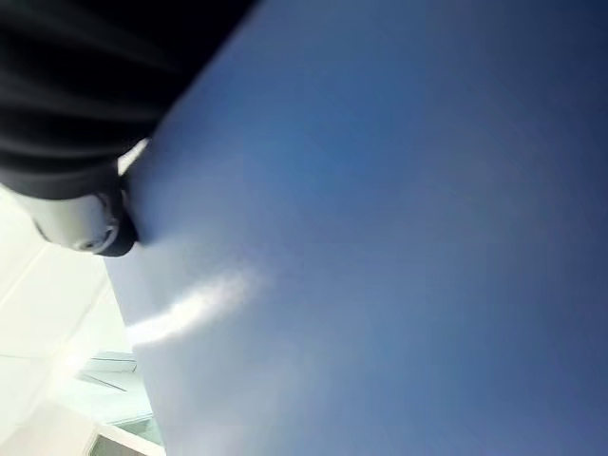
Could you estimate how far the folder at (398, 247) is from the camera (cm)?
5.8 centimeters.

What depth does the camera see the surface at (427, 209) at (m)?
0.053 meters.

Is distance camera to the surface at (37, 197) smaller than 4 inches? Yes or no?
Yes.

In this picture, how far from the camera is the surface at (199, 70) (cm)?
6.1 centimeters.

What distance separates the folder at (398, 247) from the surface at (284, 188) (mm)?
26 millimeters.

